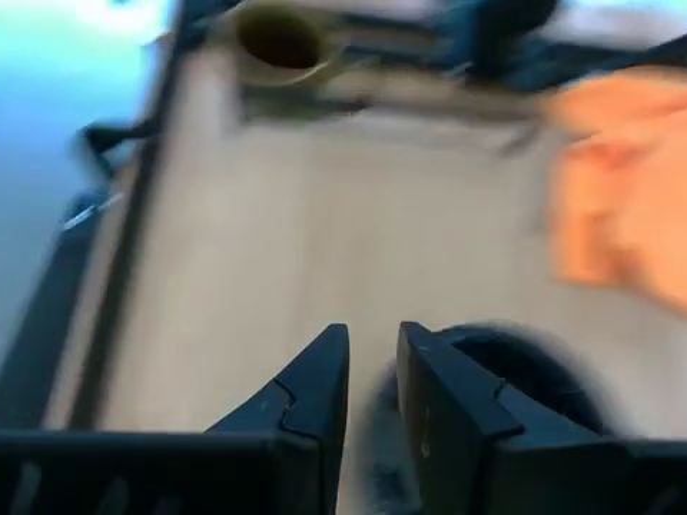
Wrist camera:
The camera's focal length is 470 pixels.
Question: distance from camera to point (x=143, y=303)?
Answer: Roughly 41.2 centimetres

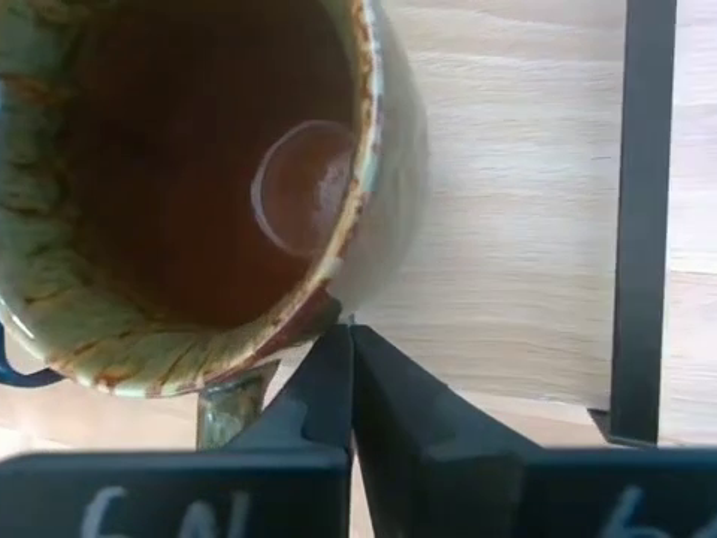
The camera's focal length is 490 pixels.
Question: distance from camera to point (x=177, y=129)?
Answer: Roughly 14.8 centimetres

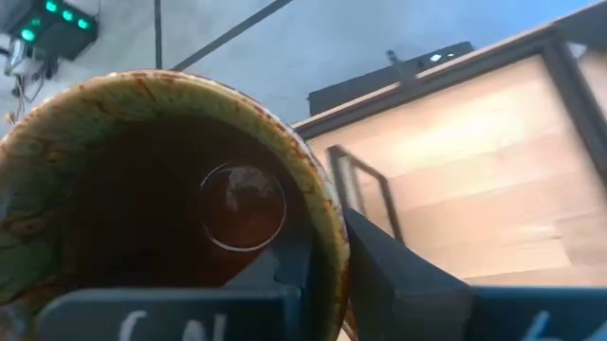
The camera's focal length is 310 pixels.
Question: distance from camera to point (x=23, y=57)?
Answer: Roughly 332.7 centimetres

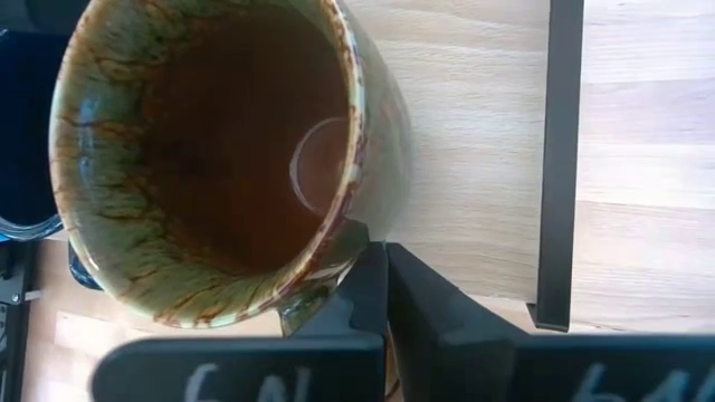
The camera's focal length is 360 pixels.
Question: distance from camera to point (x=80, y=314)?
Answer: Roughly 48.3 centimetres

